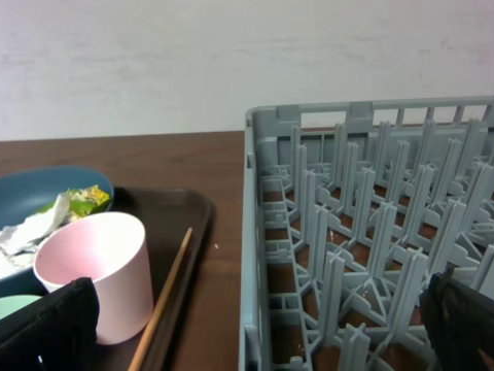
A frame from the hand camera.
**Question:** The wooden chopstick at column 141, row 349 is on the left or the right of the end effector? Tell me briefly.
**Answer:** Left, as far as I can tell.

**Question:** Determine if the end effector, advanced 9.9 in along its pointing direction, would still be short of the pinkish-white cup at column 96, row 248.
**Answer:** no

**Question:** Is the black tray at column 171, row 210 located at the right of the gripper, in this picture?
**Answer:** no

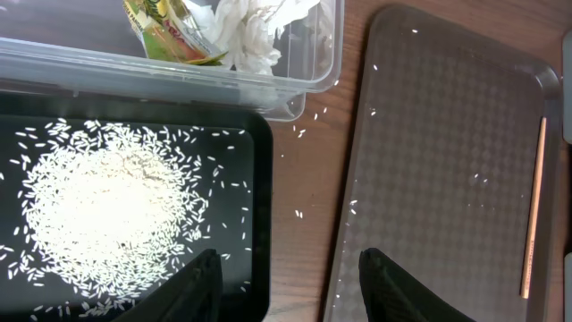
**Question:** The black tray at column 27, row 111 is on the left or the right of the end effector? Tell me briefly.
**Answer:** Left, as far as I can tell.

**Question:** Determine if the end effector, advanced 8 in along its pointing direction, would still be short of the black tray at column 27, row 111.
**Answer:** no

